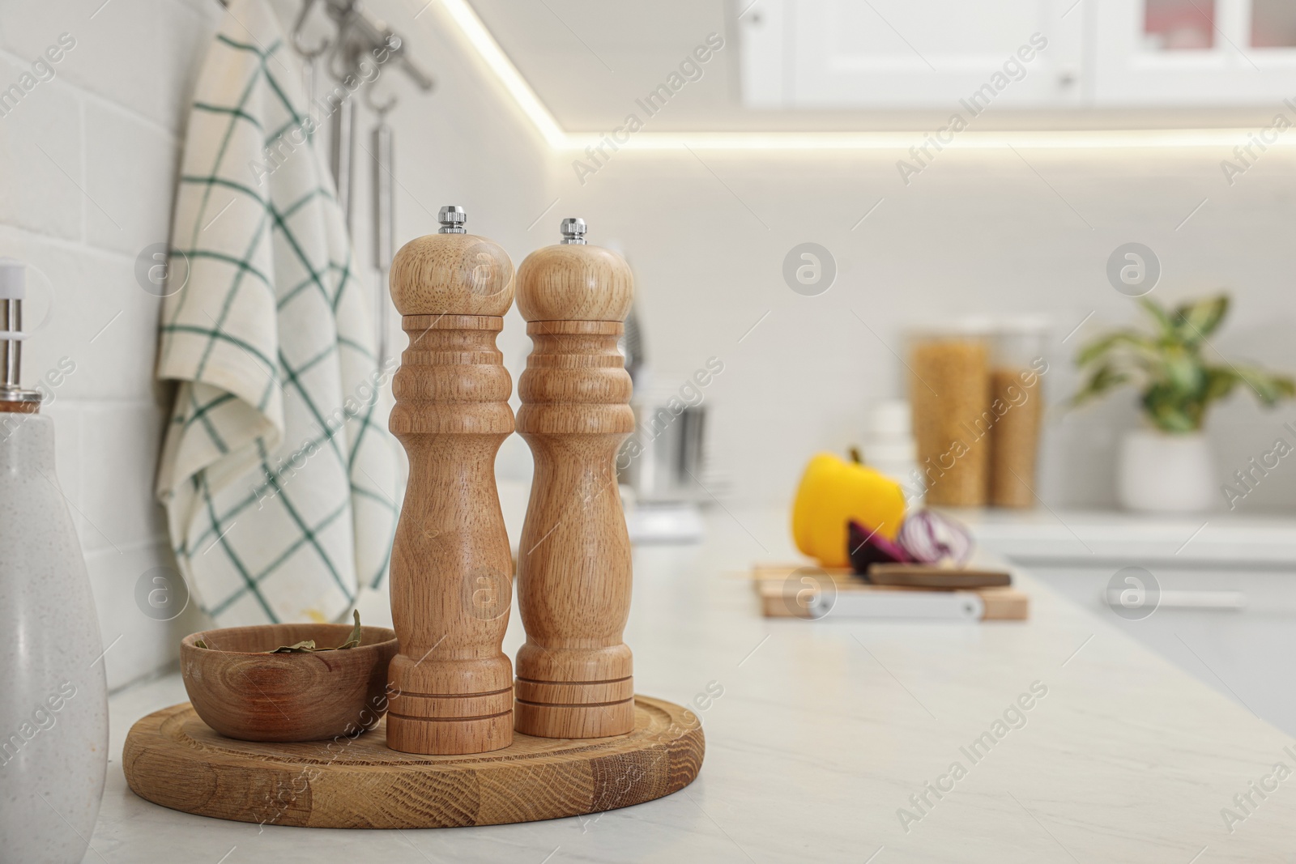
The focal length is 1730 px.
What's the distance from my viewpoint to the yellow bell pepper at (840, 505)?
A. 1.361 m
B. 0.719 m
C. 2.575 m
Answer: A
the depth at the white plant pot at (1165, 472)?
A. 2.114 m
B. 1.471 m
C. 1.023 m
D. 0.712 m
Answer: A
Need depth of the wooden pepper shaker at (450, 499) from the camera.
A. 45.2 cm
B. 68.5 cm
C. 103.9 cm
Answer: B
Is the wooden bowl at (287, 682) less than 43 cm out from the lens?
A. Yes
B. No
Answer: B
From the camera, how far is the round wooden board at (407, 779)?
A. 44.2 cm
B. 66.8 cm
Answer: B
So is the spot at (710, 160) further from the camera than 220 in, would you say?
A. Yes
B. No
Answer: B
